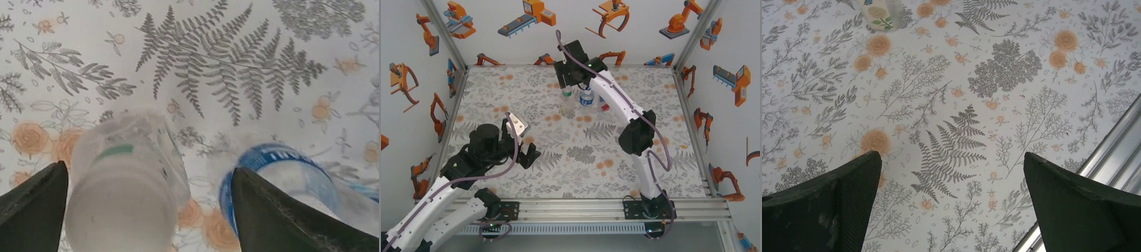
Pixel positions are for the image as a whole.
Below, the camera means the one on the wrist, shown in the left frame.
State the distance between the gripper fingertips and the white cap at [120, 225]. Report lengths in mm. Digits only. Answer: 23
